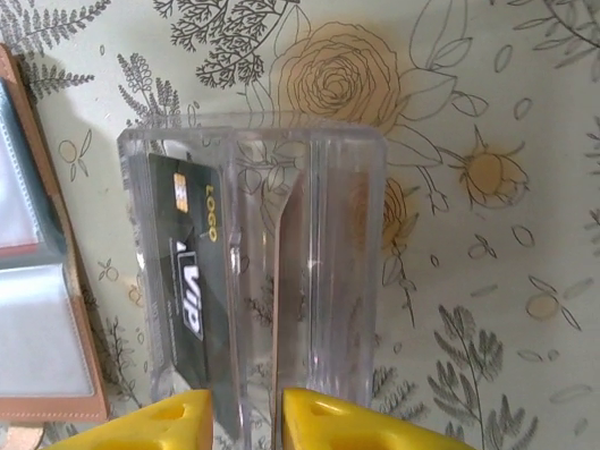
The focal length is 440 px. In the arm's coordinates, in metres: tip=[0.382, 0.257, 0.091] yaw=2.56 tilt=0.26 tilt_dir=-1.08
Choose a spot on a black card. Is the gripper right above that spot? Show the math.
Black card: at (201, 328)
Where the gripper would land: (290, 273)
Offset right in the picture ≈ -0.026 m
Offset up in the picture ≈ -0.011 m
Picture right, in the arm's axes = (cos(yaw), sin(yaw)) = (cos(2.56), sin(2.56)) = (-0.836, 0.549)
Picture up, in the arm's axes = (-sin(yaw), cos(yaw)) = (-0.549, -0.836)
Move = offset right * picture right + offset up * picture up = -0.026 * (-0.836, 0.549) + (-0.011) * (-0.549, -0.836) = (0.028, -0.005) m
Target = tip + move = (0.382, 0.257) + (0.028, -0.005) = (0.410, 0.252) m
Length of the move = sqrt(0.028^2 + (-0.005)^2) = 0.028 m
Lined up (within 0.02 m)? 0.028 >= 0.02, so no
